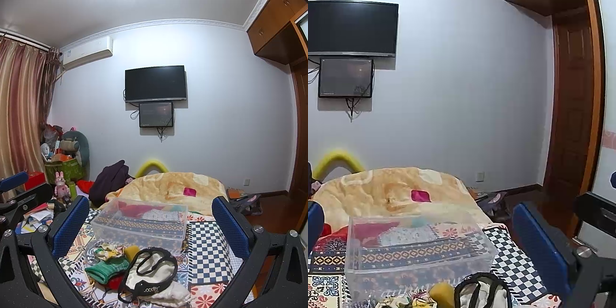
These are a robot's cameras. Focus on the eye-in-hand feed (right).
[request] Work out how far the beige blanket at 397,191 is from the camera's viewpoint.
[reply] I'd estimate 0.94 meters.
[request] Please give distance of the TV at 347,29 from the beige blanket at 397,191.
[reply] I'd say 1.22 meters.
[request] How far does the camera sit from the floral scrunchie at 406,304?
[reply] Maybe 0.27 meters.
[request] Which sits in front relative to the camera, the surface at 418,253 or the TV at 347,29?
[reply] The surface at 418,253 is closer.
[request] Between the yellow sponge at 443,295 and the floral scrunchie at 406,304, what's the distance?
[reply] Around 0.06 meters, point to point.
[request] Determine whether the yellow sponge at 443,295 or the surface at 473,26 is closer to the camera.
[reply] I'd say the yellow sponge at 443,295.
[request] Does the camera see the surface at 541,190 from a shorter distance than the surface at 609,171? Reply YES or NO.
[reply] NO.
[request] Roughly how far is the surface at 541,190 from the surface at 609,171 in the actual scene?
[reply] About 1.39 meters, straight-line.
